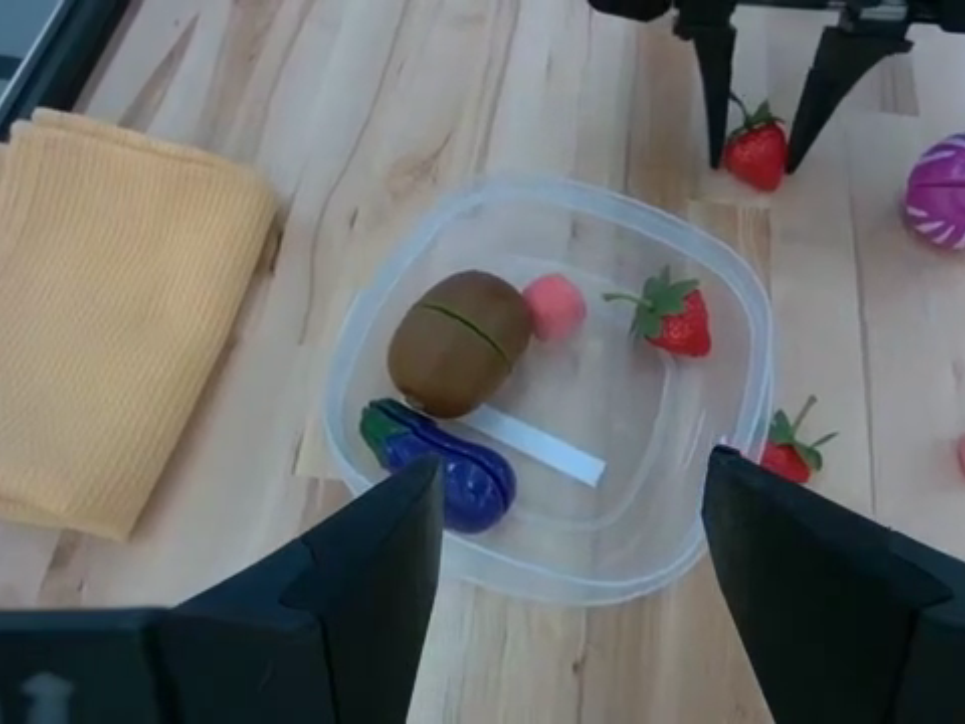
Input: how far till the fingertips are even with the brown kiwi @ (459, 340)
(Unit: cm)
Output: 15.2 cm.
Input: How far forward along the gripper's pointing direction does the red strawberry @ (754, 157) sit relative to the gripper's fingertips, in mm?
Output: 259 mm.
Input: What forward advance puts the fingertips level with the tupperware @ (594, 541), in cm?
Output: 13.8 cm.
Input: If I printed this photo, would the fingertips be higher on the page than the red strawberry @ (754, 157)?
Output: No.
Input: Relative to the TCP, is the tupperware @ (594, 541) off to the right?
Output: Yes.
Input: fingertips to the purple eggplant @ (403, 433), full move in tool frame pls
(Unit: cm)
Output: Left: 5.4 cm, down: 6.1 cm, forward: 14.6 cm.
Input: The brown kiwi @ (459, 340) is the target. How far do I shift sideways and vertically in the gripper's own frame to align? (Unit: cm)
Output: Left: 3.1 cm, down: 2.3 cm.
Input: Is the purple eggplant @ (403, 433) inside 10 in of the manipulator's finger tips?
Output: Yes.
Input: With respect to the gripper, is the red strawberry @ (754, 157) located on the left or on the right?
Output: Right.
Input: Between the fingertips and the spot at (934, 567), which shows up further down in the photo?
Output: The spot at (934, 567).
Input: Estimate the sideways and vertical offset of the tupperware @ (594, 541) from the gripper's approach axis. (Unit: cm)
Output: Right: 2.5 cm, down: 10.8 cm.
